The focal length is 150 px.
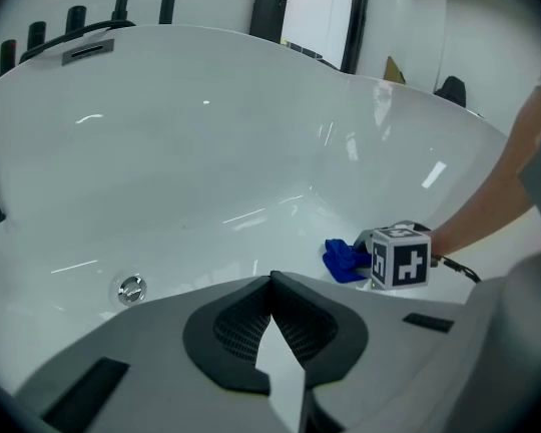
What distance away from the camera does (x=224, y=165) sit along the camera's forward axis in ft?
1.06

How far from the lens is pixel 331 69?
0.32 m

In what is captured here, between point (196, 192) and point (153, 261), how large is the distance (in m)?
0.18

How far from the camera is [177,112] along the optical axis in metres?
0.21

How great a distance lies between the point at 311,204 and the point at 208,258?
337 millimetres

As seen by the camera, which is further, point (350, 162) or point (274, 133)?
point (350, 162)

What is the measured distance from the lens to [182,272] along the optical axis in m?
0.29

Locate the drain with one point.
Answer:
(131, 290)

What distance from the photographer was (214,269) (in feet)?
1.04

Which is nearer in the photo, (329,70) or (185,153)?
(185,153)

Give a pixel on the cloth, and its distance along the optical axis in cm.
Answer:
(345, 260), 29.3 cm

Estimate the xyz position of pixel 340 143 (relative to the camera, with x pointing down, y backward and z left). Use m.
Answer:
(-0.224, -0.418, -0.219)

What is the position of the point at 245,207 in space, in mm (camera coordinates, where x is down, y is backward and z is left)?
(-23, -412, 67)

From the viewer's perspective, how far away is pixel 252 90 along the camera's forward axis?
0.858ft

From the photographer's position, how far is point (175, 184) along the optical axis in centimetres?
28.2

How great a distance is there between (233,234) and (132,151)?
28.1 centimetres

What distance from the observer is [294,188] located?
1.551 feet

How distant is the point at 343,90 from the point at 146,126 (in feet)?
1.76
